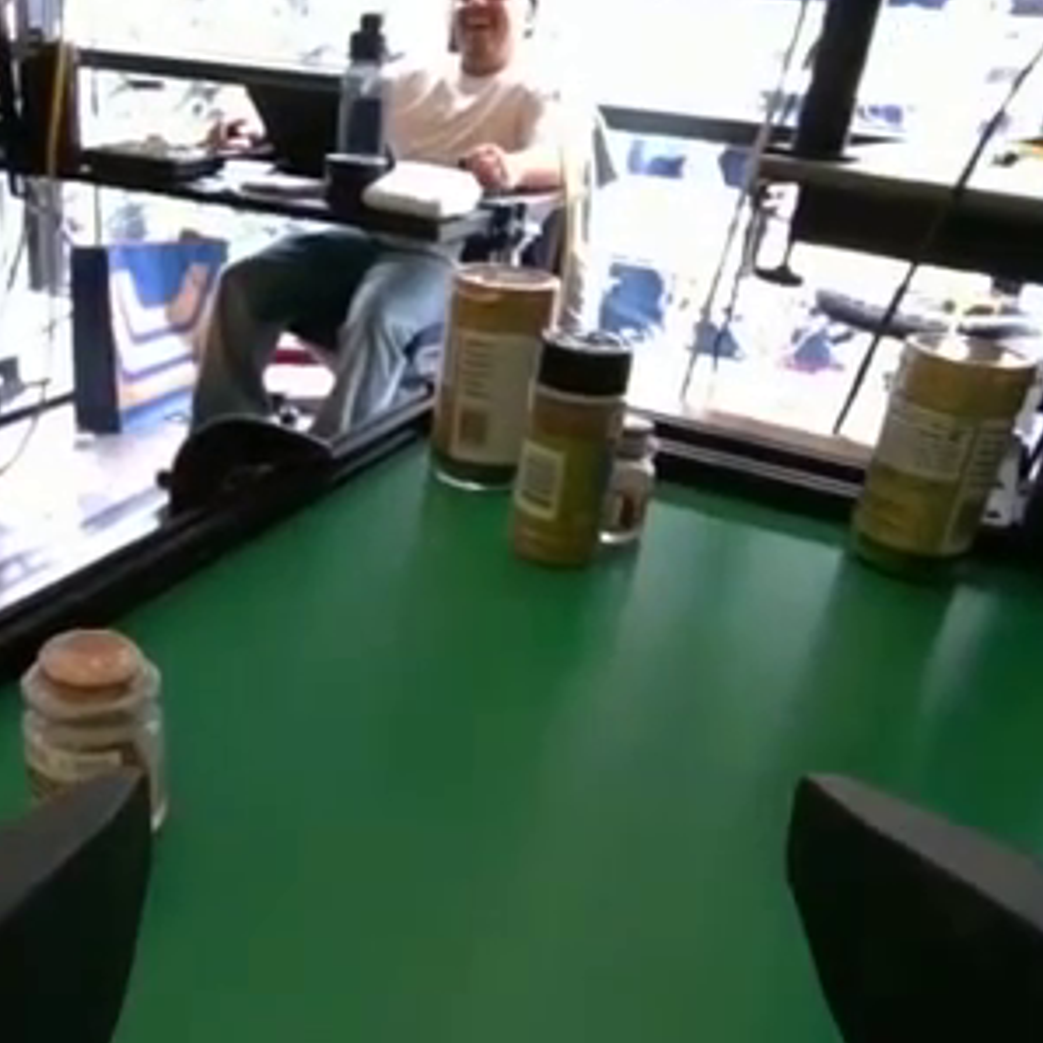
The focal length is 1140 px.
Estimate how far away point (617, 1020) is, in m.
0.30
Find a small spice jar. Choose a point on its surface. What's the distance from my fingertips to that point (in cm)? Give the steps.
Where the fingertips would meet: at (476, 825), depth ≈ 11.0 cm
Small spice jar: at (92, 722), depth ≈ 32.0 cm
Ahead = object depth − fingertip depth = 32.0 − 11.0 = 21.0 cm
Right of the fingertips ≈ -8.9 cm
Down from the fingertips ≈ 0.8 cm
Distance = √(ahead² + right² + down²) = √(21.0² + (-8.9)² + 0.8²) = 22.8 cm
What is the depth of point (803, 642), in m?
0.50
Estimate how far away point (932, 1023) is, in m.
0.08
